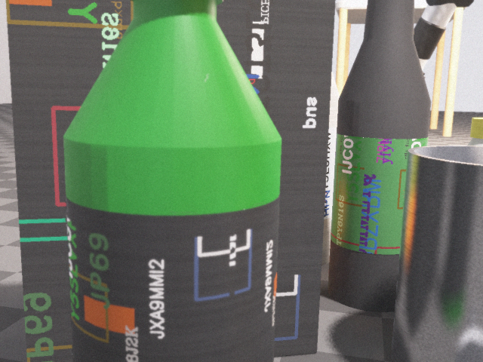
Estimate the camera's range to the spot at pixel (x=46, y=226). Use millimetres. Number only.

234

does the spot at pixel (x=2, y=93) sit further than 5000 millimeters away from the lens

no

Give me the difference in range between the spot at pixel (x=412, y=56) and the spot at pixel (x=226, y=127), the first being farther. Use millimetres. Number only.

177

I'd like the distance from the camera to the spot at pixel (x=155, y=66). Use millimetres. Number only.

140

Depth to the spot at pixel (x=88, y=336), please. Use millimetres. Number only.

149

